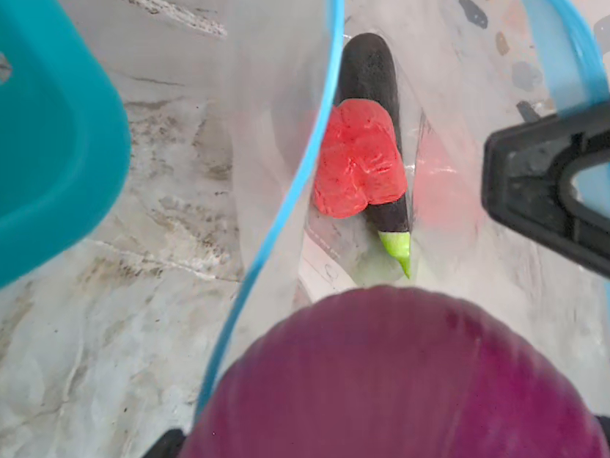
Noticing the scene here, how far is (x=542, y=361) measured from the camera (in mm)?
75

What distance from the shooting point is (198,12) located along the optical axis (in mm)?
308

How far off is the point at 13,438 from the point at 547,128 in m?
0.215

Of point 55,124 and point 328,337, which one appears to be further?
point 55,124

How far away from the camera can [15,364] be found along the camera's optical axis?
0.217m

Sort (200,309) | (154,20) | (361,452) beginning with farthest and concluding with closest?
1. (154,20)
2. (200,309)
3. (361,452)

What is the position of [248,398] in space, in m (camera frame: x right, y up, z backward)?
(-0.007, -0.023, -0.078)

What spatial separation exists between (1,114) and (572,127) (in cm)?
15.8

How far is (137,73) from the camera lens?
0.276 m

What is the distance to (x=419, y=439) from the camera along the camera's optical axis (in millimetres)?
67

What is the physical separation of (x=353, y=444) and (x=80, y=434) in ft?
0.610

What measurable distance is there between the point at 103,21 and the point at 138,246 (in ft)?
0.377

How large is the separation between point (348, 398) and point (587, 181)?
0.197 feet

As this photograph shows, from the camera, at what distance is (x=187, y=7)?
0.994 ft

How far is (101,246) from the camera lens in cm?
24.4

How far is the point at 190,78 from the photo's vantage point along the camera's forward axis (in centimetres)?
29.2

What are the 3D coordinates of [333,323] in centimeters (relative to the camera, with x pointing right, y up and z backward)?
(0.5, -1.4, -8.0)

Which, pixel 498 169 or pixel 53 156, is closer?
pixel 498 169

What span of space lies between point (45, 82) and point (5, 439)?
13.1 cm

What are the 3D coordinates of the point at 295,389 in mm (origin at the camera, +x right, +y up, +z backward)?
(-1, -21, -75)

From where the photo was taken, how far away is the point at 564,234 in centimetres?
8.9

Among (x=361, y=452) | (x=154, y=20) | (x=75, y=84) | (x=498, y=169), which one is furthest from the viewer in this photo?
(x=154, y=20)
